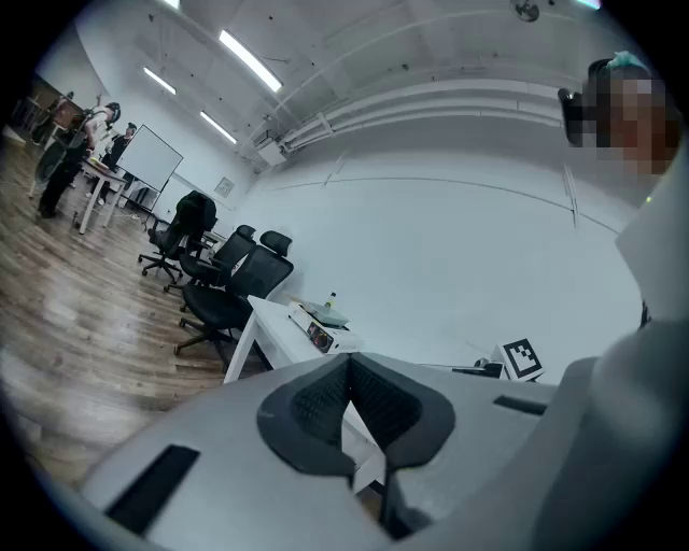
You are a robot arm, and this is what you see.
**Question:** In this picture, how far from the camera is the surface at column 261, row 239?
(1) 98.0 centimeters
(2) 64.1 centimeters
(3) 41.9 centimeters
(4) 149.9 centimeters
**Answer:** (4)

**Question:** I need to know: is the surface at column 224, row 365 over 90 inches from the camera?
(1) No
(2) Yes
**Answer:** (1)

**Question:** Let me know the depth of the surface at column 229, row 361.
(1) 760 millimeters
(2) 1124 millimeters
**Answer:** (2)

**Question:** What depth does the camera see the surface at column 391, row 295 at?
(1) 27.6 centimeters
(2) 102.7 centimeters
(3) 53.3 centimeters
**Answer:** (2)

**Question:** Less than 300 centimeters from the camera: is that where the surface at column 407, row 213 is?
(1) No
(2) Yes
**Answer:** (2)

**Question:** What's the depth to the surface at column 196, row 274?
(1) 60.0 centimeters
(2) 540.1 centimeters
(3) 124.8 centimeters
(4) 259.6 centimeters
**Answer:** (3)

